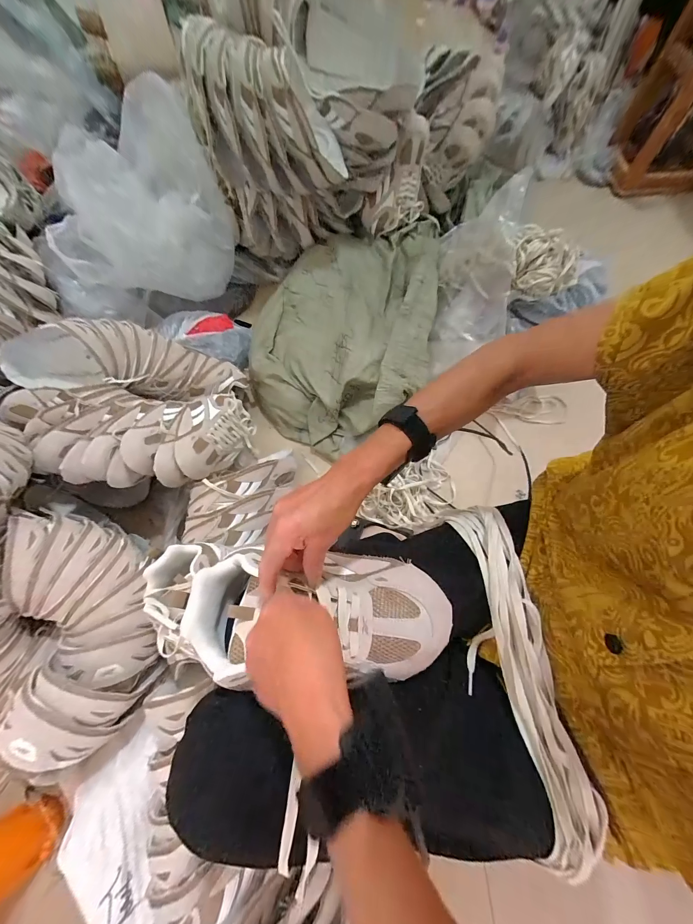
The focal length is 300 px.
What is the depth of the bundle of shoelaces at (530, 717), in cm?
30.4
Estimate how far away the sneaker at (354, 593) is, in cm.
29.7
